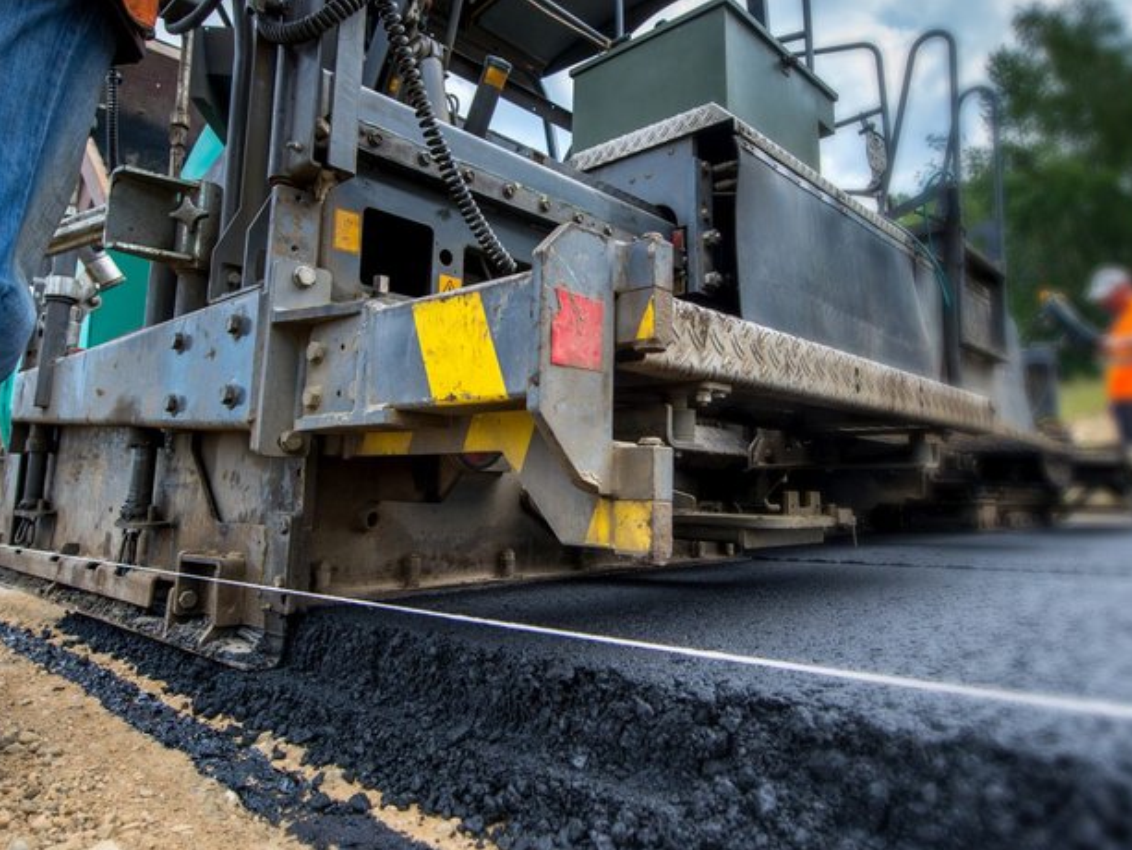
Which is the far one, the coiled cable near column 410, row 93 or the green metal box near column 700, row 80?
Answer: the green metal box
